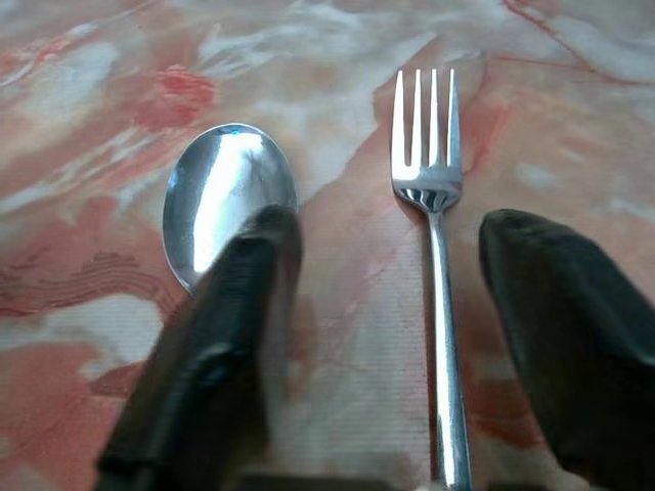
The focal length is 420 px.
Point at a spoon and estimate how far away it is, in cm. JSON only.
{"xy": [230, 194], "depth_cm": 11.8}
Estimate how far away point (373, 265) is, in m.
0.122
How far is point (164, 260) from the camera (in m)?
0.129
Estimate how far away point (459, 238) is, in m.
0.125
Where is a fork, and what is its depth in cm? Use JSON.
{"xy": [431, 173], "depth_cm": 13.8}
